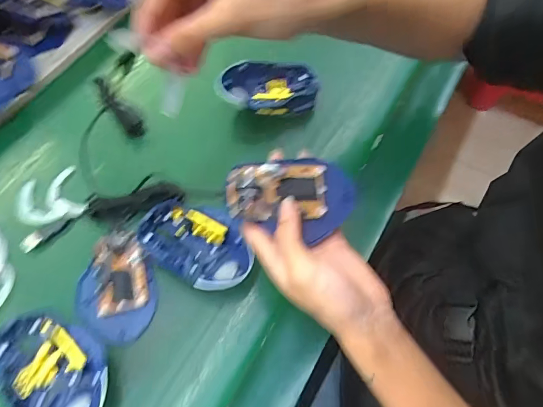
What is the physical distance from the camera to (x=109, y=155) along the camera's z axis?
0.450 m

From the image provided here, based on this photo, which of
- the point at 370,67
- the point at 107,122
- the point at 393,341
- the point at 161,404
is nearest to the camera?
the point at 393,341

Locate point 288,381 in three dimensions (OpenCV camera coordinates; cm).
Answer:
(1.5, 16.0, 36.5)

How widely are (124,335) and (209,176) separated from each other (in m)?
0.206

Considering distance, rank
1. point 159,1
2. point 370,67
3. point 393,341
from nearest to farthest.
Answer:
point 159,1, point 393,341, point 370,67

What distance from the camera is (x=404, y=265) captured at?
1.533 feet

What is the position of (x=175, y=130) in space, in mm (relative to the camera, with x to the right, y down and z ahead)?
(-116, -88, 488)

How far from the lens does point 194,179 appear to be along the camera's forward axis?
485mm

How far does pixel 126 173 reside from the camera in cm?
45.3

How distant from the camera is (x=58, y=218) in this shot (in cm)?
42.4

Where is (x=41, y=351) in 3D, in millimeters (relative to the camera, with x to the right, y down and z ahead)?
(-200, 129, 350)

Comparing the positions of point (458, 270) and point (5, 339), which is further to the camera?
point (458, 270)

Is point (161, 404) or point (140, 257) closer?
point (161, 404)

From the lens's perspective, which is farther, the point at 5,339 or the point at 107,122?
the point at 107,122

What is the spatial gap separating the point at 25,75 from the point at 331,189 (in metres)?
0.406

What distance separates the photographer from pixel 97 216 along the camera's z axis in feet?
1.404

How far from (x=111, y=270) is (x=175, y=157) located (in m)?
0.157

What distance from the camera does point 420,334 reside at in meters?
0.417

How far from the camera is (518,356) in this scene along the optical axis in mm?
343

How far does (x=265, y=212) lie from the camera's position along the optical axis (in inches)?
13.44

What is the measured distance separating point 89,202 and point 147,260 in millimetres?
92

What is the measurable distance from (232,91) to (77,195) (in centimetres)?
20.9

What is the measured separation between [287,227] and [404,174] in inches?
8.18
